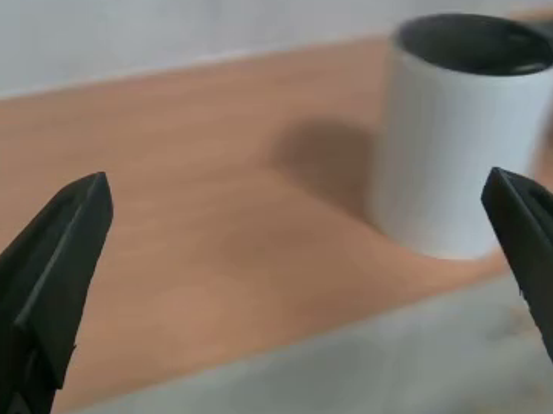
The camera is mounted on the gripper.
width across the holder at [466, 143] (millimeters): 136
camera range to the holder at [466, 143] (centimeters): 41.7
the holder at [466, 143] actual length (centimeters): 23.3
